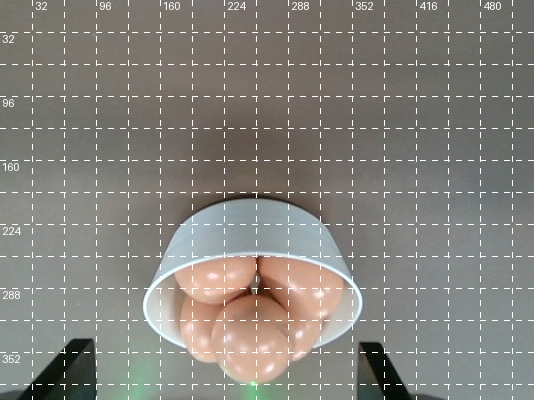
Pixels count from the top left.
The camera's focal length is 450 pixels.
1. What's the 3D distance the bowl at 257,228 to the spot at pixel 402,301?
0.167 meters.
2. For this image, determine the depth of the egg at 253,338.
0.210 meters.
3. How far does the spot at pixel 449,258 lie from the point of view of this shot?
0.290 meters.
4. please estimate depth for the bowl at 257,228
0.214 meters.
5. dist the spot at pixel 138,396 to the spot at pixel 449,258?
0.350 meters.
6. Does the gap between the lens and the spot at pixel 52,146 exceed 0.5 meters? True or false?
False.
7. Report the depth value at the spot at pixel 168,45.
0.171 meters.
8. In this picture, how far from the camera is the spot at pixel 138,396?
0.466 meters.
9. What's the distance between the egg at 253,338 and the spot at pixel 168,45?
0.135 meters.
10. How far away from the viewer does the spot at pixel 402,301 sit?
0.330 meters.
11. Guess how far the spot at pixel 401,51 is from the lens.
0.177 meters.
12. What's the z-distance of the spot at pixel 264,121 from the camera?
0.201 meters.
